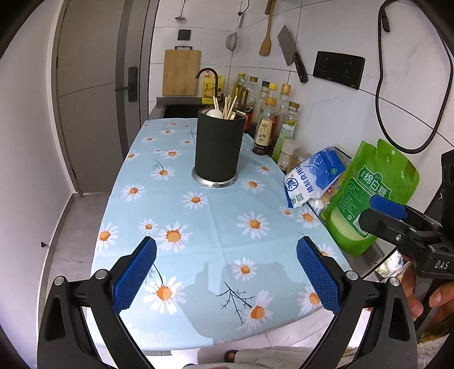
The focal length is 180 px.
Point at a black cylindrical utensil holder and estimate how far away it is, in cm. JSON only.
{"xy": [219, 149], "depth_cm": 36.8}
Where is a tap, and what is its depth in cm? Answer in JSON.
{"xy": [216, 81], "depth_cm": 101.2}
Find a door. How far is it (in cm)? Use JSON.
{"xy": [94, 94], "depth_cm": 91.5}
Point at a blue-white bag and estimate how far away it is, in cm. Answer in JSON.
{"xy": [311, 176], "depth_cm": 39.8}
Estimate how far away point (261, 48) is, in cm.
62.1
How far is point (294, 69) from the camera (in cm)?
47.5
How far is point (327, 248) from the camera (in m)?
0.306
